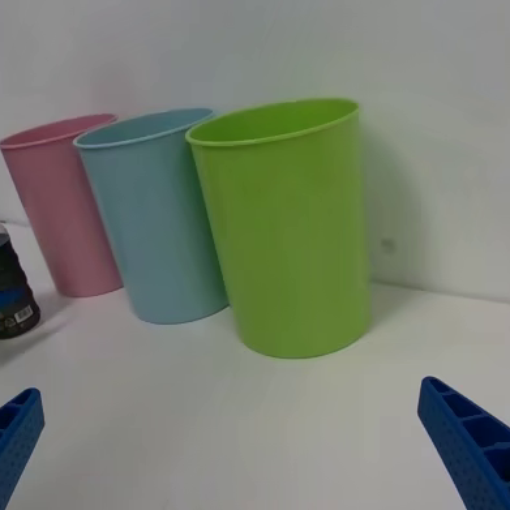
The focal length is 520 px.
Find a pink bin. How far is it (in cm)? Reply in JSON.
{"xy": [51, 180], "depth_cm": 62.9}
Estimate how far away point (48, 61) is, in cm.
77.8
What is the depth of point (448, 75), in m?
0.464
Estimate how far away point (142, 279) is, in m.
0.587
